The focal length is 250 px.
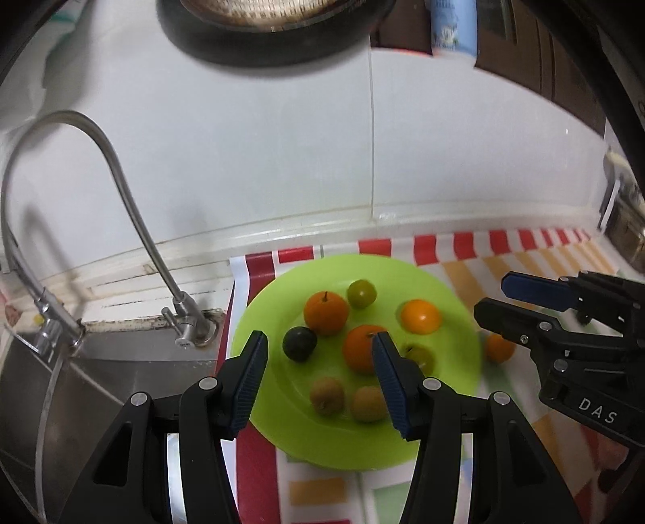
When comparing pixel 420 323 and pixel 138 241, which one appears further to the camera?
pixel 138 241

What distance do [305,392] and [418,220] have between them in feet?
0.773

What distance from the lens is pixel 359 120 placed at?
0.212 meters

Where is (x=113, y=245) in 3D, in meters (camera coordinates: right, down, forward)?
(-0.292, -0.040, 0.259)

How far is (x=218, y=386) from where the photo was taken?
7.5 centimetres

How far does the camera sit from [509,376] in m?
0.165

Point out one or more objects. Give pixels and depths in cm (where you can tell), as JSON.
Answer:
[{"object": "dark plum", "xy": [299, 343], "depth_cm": 19.2}, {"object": "dark pan", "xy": [274, 32]}, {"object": "small green fruit", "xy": [361, 293], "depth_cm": 23.0}, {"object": "steel faucet", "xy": [123, 192], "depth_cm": 13.3}, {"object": "lime-green plate", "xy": [262, 322], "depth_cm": 22.4}]

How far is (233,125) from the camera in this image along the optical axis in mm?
200

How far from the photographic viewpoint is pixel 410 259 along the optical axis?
0.958 ft

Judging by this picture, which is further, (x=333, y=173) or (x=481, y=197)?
(x=481, y=197)

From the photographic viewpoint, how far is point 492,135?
0.222 m

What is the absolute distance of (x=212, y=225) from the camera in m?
0.271

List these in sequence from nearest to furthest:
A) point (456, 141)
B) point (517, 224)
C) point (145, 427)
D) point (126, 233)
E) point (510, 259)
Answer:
point (145, 427) → point (456, 141) → point (126, 233) → point (510, 259) → point (517, 224)

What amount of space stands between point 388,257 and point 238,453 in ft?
0.796

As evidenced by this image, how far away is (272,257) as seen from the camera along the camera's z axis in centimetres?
28.4

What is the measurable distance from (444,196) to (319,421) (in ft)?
0.956

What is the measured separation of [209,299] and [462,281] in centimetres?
30.3

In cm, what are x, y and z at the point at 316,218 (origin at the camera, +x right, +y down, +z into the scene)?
(-0.4, -6.4, 28.3)
